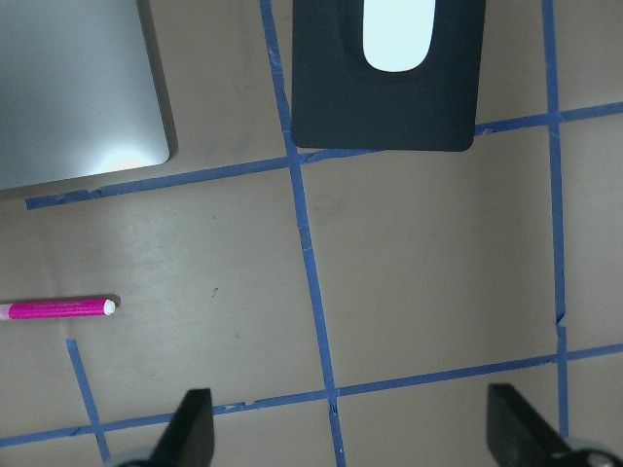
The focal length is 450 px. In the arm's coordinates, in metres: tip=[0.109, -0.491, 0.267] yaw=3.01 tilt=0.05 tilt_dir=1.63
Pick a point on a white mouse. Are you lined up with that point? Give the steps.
White mouse: at (396, 24)
Spot straight below the gripper: (324, 249)
Error right in the image ≈ 0.064 m
Error up in the image ≈ 0.193 m
Image right, in the arm's axes = (cos(yaw), sin(yaw)) = (cos(3.01), sin(3.01)) = (-0.991, 0.131)
Image up, in the arm's axes = (-sin(yaw), cos(yaw)) = (-0.131, -0.991)
Move = error right × image right + error up × image up = 0.064 × (-0.991, 0.131) + 0.193 × (-0.131, -0.991) = (-0.089, -0.183) m
Target = tip + move = (0.109, -0.491) + (-0.089, -0.183) = (0.020, -0.674) m
Length of the move = √((-0.089)² + (-0.183)²) = 0.203 m
Lined up (within 0.02 m)? 0.203 ≥ 0.02, so no
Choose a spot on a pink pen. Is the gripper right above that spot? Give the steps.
Pink pen: at (95, 306)
Spot straight below the gripper: (324, 249)
Error right in the image ≈ -0.218 m
Error up in the image ≈ -0.048 m
Image right, in the arm's axes = (cos(yaw), sin(yaw)) = (cos(3.01), sin(3.01)) = (-0.991, 0.131)
Image up, in the arm's axes = (-sin(yaw), cos(yaw)) = (-0.131, -0.991)
Move = error right × image right + error up × image up = -0.218 × (-0.991, 0.131) + (-0.048) × (-0.131, -0.991) = (0.222, 0.019) m
Target = tip + move = (0.109, -0.491) + (0.222, 0.019) = (0.331, -0.472) m
Length of the move = √(0.222² + 0.019²) = 0.223 m
Lined up (within 0.02 m)? 0.223 ≥ 0.02, so no
